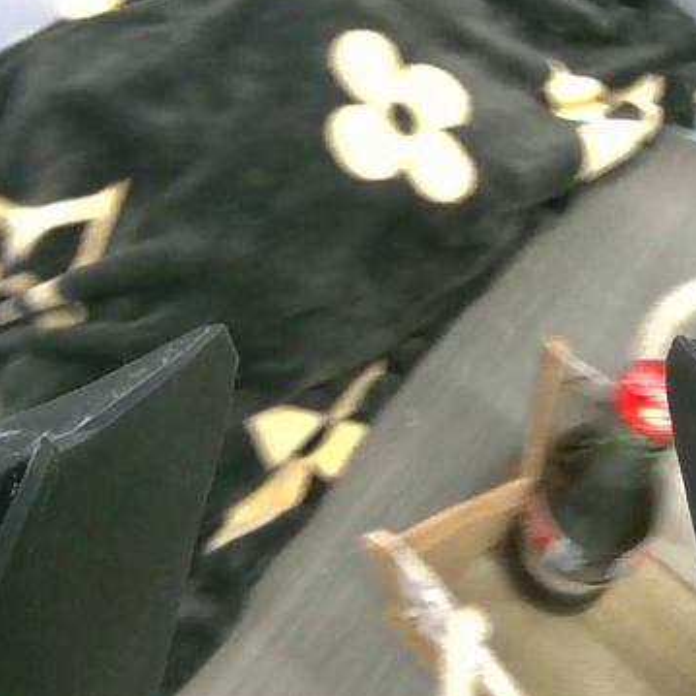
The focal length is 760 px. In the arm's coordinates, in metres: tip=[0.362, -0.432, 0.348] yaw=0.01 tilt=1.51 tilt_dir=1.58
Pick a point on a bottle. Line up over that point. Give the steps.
Bottle: pixel (586, 520)
Going straight down, the gripper lands at: (441, 644)
Offset right in the picture ≈ 0.055 m
Offset up in the picture ≈ 0.018 m
Picture right, in the arm's axes = (cos(yaw), sin(yaw)) = (cos(0.01), sin(0.01)) = (1.000, 0.010)
Picture up, in the arm's axes = (-sin(yaw), cos(yaw)) = (-0.010, 1.000)
Move = offset right · picture right + offset up · picture up = 0.055 · (1.000, 0.010) + 0.018 · (-0.010, 1.000) = (0.055, 0.019) m
Goal = tip + move = (0.362, -0.432) + (0.055, 0.019) = (0.417, -0.413) m
Length of the move = √(0.055² + 0.019²) = 0.058 m
Lined up to begin with (within 0.02 m)? 0.058 ≥ 0.02, so no
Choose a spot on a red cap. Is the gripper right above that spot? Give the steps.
Red cap: pixel (642, 382)
Going straight down, the gripper lands at: (441, 644)
Offset right in the picture ≈ 0.060 m
Offset up in the picture ≈ 0.035 m
Picture right, in the arm's axes = (cos(yaw), sin(yaw)) = (cos(0.01), sin(0.01)) = (1.000, 0.010)
Picture up, in the arm's axes = (-sin(yaw), cos(yaw)) = (-0.010, 1.000)
Move = offset right · picture right + offset up · picture up = 0.060 · (1.000, 0.010) + 0.035 · (-0.010, 1.000) = (0.060, 0.036) m
Goal = tip + move = (0.362, -0.432) + (0.060, 0.036) = (0.422, -0.396) m
Length of the move = √(0.060² + 0.036²) = 0.070 m
Lined up (within 0.02 m)? 0.070 ≥ 0.02, so no
